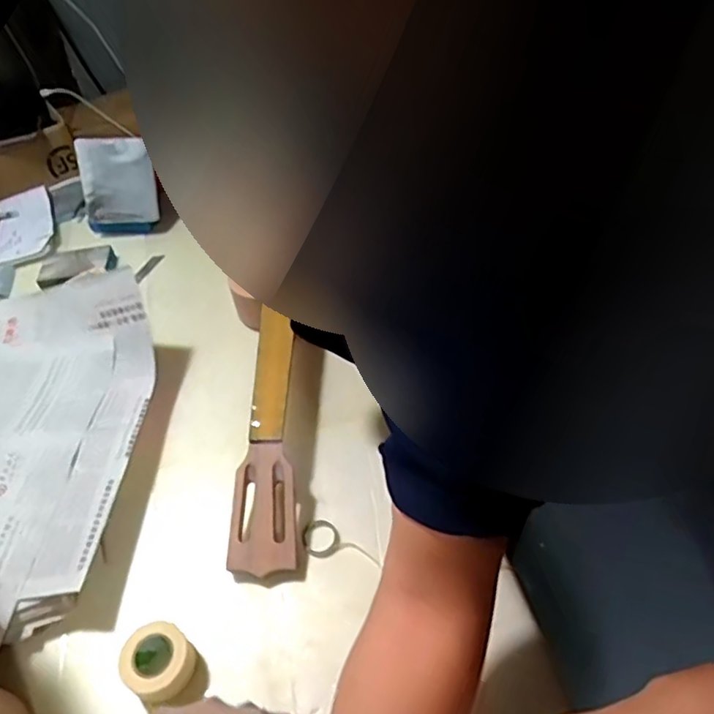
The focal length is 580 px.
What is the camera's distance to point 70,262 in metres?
0.857

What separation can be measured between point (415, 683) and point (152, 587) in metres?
0.308

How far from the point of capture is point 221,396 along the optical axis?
69.2 cm

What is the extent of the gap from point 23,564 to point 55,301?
1.105 ft

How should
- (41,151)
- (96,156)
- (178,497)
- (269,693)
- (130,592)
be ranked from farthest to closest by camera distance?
1. (41,151)
2. (96,156)
3. (178,497)
4. (130,592)
5. (269,693)

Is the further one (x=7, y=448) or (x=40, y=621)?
(x=7, y=448)

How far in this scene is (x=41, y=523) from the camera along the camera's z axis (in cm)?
56.2

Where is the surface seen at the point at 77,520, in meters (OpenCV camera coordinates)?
(-0.270, 0.158, 0.557)

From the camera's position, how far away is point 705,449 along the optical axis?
3.664ft

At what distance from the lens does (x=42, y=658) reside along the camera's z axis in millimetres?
513

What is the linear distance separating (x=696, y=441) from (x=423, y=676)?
971 millimetres

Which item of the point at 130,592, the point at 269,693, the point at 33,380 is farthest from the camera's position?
the point at 33,380

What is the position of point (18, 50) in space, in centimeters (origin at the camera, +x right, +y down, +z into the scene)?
(-72.3, -65.4, 122.9)

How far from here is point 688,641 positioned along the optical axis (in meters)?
1.059

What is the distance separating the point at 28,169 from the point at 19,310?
39.9 centimetres

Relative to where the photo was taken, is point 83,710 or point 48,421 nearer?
point 83,710

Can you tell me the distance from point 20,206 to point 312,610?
848 mm

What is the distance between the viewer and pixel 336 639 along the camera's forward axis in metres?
0.516

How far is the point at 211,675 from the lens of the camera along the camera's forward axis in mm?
503

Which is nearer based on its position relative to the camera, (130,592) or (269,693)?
(269,693)

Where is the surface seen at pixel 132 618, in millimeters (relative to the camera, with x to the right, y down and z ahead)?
(-207, 242, 532)

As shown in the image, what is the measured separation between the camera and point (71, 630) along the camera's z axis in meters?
0.526

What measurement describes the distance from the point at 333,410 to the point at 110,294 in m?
0.304
